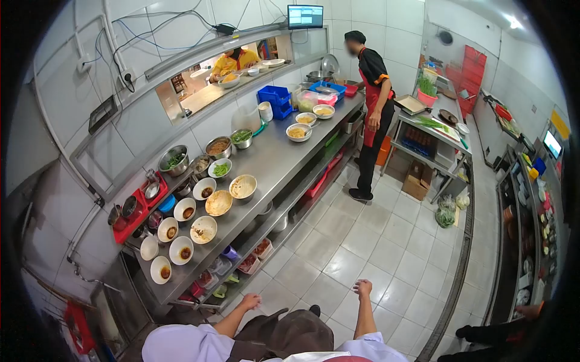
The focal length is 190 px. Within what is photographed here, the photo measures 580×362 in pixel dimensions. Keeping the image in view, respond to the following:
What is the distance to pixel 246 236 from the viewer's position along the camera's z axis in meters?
1.147

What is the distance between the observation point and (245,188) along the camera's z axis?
0.996m

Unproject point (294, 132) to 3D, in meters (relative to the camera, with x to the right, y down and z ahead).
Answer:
(0.019, -0.315, 1.202)

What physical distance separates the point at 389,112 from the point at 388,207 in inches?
37.94

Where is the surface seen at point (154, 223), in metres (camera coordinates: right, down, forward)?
(-0.829, 0.261, 0.873)

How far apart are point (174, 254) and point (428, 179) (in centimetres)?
226.7

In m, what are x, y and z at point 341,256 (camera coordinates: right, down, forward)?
(0.432, 0.666, 1.500)

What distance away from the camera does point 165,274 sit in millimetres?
676

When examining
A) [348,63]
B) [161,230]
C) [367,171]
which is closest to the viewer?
[161,230]

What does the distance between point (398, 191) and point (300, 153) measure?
1291 millimetres

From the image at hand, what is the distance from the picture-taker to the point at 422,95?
1375 millimetres

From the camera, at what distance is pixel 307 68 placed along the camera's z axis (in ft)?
5.193

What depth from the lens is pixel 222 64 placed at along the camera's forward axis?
1437 millimetres

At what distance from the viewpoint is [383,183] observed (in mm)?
1907

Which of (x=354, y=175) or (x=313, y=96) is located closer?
(x=313, y=96)

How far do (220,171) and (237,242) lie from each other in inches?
17.73

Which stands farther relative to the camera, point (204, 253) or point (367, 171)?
point (367, 171)

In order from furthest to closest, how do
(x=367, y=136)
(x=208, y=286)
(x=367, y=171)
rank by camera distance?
(x=367, y=171) → (x=367, y=136) → (x=208, y=286)

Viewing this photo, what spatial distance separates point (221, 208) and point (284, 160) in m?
0.491

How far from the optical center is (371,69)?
1.034 meters

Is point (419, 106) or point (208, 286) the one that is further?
point (419, 106)

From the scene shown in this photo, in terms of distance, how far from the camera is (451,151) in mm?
1179

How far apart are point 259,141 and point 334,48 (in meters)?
1.470
